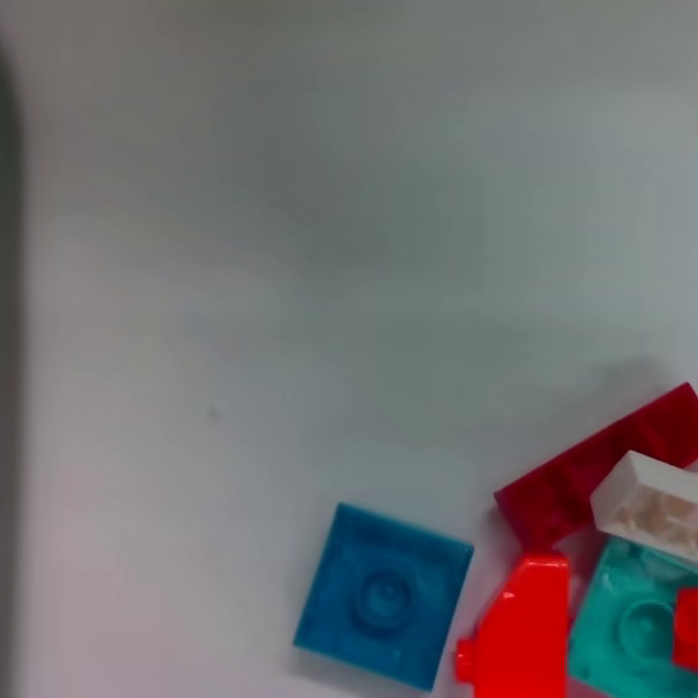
When passing the blue block located at (386, 589) over to the dark red block located at (544, 505), does the object travel rightward in the photo?
Yes.
Of left or right, which half of the picture lacks the dark red block located at (544, 505)?
Left.
